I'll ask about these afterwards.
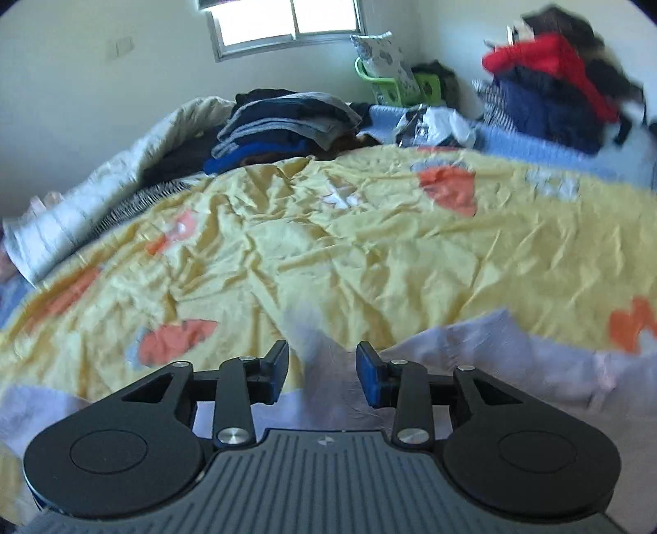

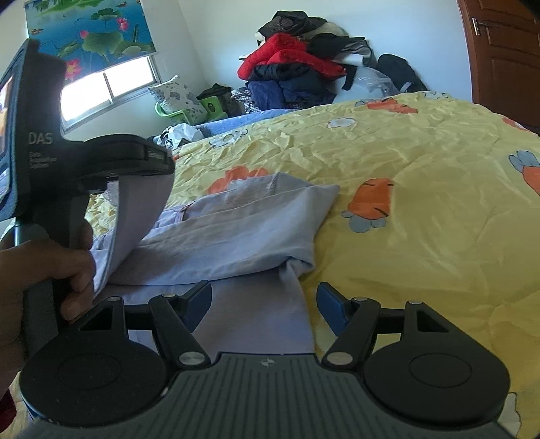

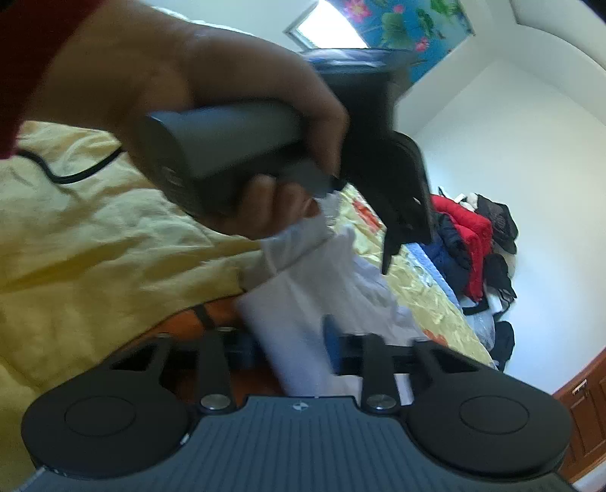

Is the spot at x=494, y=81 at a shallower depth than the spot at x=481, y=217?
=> no
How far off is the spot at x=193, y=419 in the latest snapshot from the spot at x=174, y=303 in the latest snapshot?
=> approximately 8.3cm
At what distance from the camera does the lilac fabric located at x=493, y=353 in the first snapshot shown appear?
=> approximately 18.0cm
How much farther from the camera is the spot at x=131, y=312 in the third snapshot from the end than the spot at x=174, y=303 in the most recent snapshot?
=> 15.6cm
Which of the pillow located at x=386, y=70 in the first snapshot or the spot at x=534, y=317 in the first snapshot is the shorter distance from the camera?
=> the spot at x=534, y=317 in the first snapshot
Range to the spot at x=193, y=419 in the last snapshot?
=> approximately 5.1cm
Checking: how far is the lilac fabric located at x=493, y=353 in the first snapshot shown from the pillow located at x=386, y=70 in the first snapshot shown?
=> approximately 194.5cm
